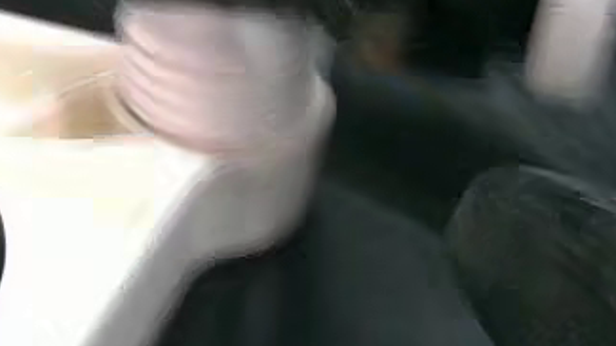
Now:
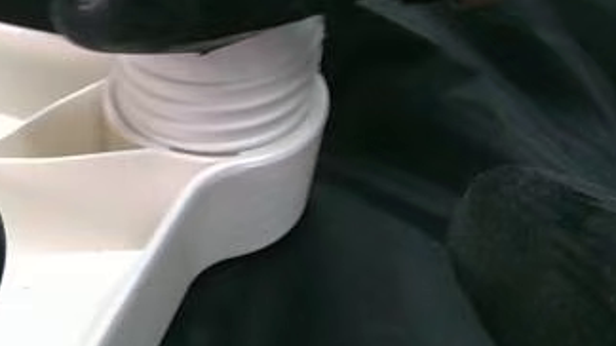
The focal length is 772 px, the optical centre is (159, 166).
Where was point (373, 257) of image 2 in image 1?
[377, 261]
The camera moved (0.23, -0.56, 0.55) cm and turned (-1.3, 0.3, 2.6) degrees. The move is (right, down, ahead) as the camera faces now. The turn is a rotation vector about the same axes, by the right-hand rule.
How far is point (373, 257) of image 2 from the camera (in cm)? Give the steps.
Match in image 1: (377, 261)
Lens distortion: small
Without the rotation = (377, 261) rotated by (1.3, -0.3, -2.6) degrees = (376, 233)
Disparity in y = 233 - 257 = -24 px
Pixels from centre = 233 - 166 = 67 px
Depth = (focal length * move down - pixels from centre * move ahead) / disparity = (772 * (-0.56) - 67 * 0.55) / (-24) = (-432.32 - 36.85) / (-24) = -469.17 / (-24) = 19.5 cm
